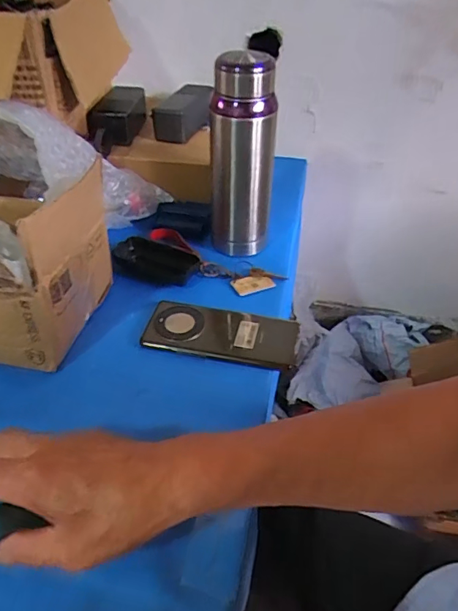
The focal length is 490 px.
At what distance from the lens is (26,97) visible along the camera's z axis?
61.5cm

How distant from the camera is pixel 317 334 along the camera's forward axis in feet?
3.459

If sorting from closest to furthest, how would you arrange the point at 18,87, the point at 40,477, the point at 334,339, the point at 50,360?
the point at 40,477 → the point at 50,360 → the point at 18,87 → the point at 334,339

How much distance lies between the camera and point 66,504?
11.32 inches

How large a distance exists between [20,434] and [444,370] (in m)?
0.853

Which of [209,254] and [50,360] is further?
[209,254]

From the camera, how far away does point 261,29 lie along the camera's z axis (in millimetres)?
780

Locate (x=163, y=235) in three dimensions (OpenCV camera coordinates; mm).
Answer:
(-89, -96, 665)

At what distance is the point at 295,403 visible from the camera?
1.042 meters

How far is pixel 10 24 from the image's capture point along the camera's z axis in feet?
1.747

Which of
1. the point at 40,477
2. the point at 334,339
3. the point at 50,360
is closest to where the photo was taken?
the point at 40,477

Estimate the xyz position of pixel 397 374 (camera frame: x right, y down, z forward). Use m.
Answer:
(0.367, 0.150, 1.064)

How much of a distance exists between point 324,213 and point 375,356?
32.8 cm

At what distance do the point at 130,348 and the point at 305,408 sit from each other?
62.3 centimetres

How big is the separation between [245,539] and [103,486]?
13.5cm

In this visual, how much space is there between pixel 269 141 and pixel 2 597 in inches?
19.91

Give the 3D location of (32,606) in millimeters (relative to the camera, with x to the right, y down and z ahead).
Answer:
(-137, 209, 339)

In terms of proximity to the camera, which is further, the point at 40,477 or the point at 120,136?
the point at 120,136

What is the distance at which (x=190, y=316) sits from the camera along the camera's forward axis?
0.544 meters

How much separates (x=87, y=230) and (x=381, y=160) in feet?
1.965

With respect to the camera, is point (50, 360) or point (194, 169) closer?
point (50, 360)

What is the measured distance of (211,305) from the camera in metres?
0.568

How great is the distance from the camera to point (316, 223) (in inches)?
40.75
